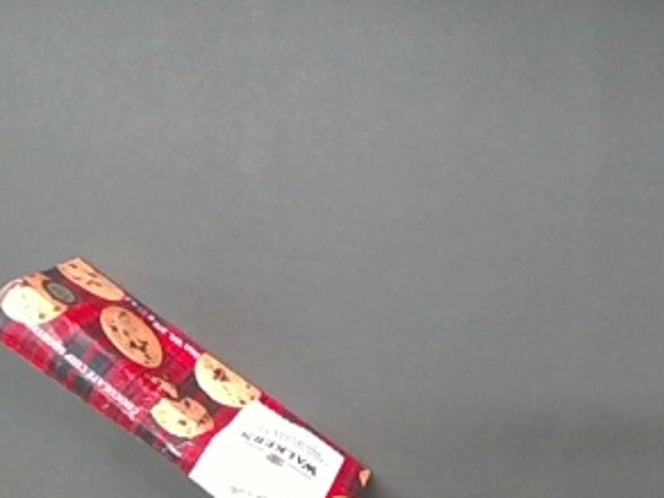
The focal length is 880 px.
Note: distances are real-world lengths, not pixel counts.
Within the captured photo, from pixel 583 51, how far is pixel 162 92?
0.821 ft

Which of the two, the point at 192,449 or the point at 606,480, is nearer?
the point at 192,449

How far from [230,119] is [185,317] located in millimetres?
123

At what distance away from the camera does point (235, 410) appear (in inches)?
19.95

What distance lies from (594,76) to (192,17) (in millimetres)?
240

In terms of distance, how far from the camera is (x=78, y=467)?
1.836 feet

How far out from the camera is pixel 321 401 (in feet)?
1.802

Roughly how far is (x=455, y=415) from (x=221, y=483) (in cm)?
15.5

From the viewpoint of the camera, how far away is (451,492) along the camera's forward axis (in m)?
0.548

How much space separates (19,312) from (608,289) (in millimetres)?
343

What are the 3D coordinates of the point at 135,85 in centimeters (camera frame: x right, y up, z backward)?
(-11.6, 9.5, -54.8)

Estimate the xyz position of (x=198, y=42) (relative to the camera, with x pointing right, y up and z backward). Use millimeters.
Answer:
(-77, 120, -544)

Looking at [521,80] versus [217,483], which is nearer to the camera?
[217,483]

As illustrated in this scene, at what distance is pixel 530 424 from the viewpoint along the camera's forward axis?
542mm

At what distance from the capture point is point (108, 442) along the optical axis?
0.559 meters

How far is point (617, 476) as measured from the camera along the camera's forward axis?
1.773 feet

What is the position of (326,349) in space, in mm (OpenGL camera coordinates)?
(-3, -63, -547)

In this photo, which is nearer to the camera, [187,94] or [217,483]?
[217,483]

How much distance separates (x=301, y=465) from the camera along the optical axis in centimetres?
49.5

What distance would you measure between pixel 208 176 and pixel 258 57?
76 millimetres

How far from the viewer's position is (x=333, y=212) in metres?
0.543
